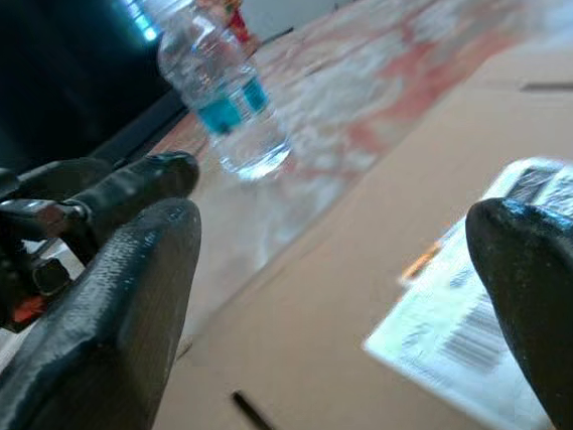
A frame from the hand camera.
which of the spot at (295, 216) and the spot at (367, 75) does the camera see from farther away Between the spot at (295, 216) and the spot at (367, 75), the greater distance from the camera belongs to the spot at (367, 75).
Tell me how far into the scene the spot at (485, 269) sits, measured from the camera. From the lens, the spot at (485, 269) is about 9.5 centimetres away.
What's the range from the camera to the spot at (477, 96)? The distance between the lens and the spot at (477, 96) is 21.6 centimetres.
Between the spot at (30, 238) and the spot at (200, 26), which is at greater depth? Seen from the camera, of the spot at (30, 238) and the spot at (200, 26) the further one is the spot at (200, 26).
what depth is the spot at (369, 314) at The spot at (369, 314) sits 13.9 centimetres from the camera.
